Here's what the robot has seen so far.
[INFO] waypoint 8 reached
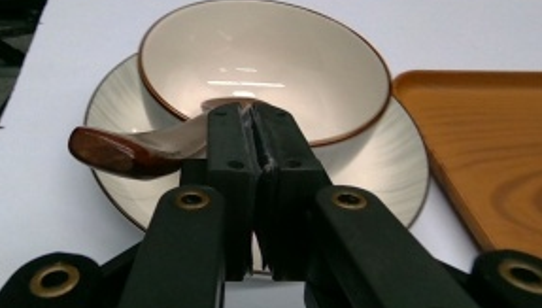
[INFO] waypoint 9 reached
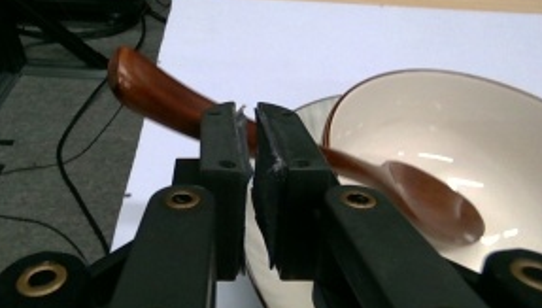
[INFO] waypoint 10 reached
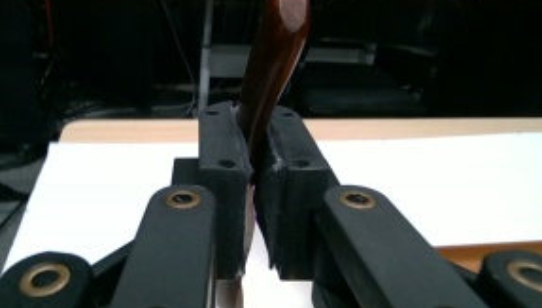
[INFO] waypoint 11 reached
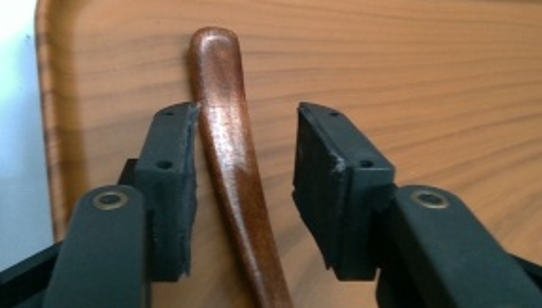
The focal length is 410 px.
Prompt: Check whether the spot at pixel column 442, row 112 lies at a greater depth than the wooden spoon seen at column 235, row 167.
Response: Yes.

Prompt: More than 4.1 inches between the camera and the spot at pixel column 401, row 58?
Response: Yes.

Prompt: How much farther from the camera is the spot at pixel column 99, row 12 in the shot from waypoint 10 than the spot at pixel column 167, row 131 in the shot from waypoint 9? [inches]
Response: 50.3 inches.

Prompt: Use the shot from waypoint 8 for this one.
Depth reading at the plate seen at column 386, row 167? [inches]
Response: About 9.2 inches.

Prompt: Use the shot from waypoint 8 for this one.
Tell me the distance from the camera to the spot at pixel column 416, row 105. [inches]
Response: About 11.9 inches.

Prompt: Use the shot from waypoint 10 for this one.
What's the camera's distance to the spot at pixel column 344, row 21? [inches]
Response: About 44.6 inches.

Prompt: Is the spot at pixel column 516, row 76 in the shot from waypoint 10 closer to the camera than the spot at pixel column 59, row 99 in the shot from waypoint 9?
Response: No.

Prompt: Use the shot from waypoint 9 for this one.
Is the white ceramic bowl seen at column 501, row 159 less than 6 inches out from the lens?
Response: No.

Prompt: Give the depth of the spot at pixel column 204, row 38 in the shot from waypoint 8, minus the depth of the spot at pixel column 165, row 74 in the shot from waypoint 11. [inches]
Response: 3.9 inches.

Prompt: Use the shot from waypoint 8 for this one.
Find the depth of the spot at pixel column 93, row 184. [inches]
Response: About 8.1 inches.

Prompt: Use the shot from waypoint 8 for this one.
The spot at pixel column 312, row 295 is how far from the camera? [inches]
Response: About 3.2 inches.

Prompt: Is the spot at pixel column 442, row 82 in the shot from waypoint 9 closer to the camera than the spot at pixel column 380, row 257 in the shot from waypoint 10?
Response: No.

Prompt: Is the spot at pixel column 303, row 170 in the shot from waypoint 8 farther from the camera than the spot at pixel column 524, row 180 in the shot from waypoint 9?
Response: No.

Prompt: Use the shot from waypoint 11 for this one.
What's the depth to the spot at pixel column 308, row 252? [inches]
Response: About 4.7 inches.

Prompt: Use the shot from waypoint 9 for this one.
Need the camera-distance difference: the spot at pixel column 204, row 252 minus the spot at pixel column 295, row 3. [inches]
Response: About -12.4 inches.

